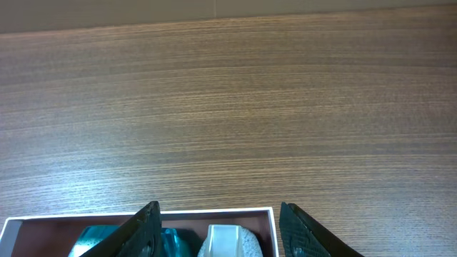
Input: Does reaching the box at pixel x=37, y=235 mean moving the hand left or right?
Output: Left.
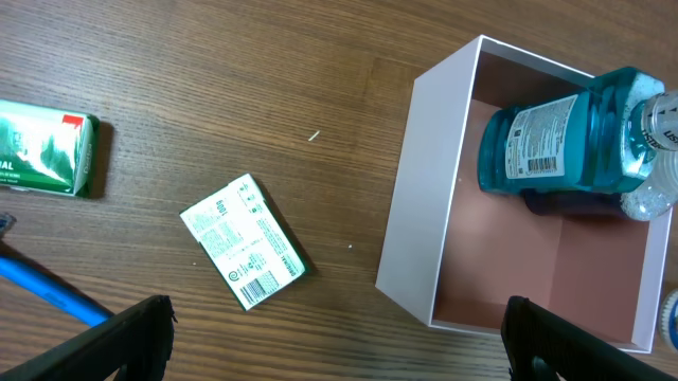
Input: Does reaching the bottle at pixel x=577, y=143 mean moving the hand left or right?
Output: Right.
